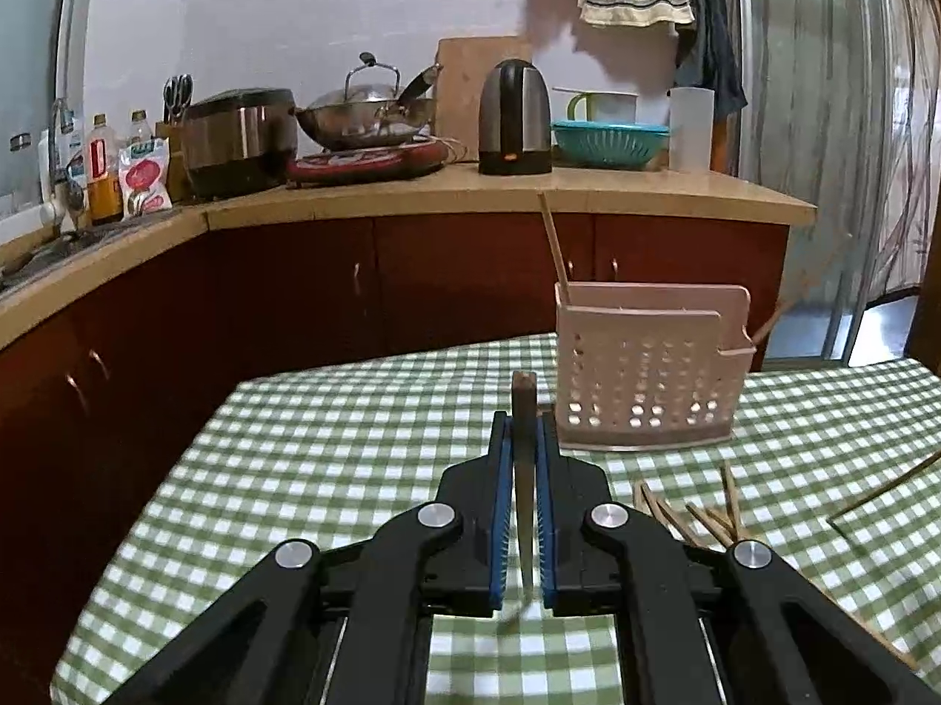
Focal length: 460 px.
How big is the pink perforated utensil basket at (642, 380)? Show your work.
Actual size ≈ 15.6 cm
Edges: (653, 447), (657, 284)
Apparent size = √((657 - 653)² + (447 - 284)²) = 163 px
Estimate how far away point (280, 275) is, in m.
0.759
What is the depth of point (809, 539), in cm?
29.1
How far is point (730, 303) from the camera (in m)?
0.414
